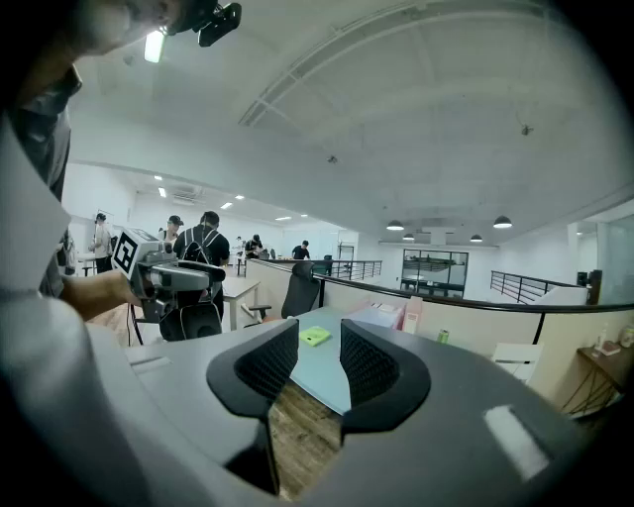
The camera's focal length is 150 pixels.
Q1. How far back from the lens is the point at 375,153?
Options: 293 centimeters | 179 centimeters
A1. 293 centimeters

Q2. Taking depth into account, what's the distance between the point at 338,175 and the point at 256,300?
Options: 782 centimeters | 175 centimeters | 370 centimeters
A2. 370 centimeters

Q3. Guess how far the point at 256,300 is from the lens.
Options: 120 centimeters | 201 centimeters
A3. 201 centimeters

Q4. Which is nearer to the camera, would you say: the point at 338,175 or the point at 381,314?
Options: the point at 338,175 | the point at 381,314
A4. the point at 381,314

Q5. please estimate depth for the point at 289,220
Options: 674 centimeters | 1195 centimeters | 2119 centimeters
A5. 674 centimeters

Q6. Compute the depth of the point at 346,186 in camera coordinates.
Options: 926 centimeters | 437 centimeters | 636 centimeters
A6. 437 centimeters

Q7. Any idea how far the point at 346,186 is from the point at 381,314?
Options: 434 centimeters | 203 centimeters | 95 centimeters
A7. 434 centimeters

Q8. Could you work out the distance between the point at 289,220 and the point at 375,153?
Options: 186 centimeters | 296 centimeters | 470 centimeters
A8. 470 centimeters

